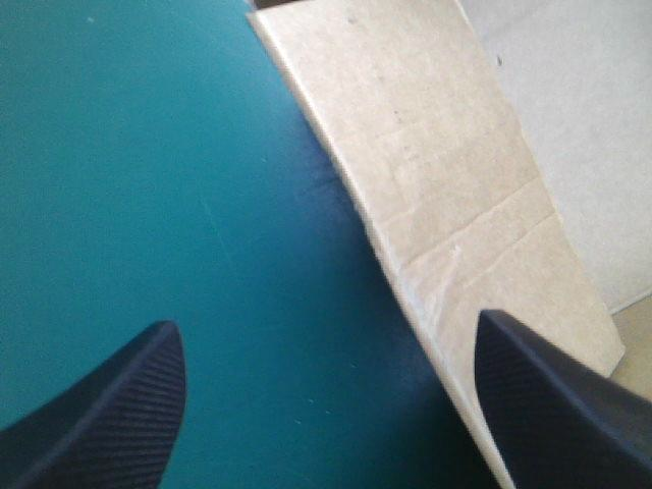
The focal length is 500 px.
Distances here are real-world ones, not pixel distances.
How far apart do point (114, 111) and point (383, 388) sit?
0.216m

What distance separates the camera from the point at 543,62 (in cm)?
25.8

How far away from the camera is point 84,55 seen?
0.958ft

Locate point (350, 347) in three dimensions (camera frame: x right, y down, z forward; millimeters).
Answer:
(16, 70, 274)

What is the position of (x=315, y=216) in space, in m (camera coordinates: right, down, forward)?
(-0.004, -0.002, 0.276)

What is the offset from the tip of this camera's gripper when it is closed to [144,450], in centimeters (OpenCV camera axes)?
(-3.5, 1.3, -2.3)

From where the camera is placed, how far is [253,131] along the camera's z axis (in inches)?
11.04

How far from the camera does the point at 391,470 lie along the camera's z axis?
270 millimetres

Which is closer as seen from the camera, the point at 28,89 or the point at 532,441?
the point at 532,441

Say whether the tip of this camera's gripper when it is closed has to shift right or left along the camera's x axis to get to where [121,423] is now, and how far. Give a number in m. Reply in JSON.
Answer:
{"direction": "left", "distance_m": 0.036}

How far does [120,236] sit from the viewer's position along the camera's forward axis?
11.45 inches

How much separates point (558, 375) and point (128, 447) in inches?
2.98

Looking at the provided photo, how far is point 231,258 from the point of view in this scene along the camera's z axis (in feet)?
0.927

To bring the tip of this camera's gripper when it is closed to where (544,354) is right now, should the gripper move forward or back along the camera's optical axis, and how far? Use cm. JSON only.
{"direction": "back", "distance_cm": 2.6}

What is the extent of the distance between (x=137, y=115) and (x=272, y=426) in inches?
7.50

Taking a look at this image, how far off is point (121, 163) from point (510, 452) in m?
0.255

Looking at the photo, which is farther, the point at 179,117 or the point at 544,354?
the point at 179,117

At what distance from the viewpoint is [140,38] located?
11.33 inches

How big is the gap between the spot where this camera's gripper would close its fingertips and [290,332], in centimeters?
16.2

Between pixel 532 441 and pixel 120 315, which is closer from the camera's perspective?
pixel 532 441

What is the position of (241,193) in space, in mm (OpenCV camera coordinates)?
(-45, -15, 282)

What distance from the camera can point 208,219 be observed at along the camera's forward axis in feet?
0.933

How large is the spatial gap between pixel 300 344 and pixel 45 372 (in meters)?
0.152

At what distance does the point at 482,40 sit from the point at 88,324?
0.881 ft

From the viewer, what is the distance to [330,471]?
10.81 inches
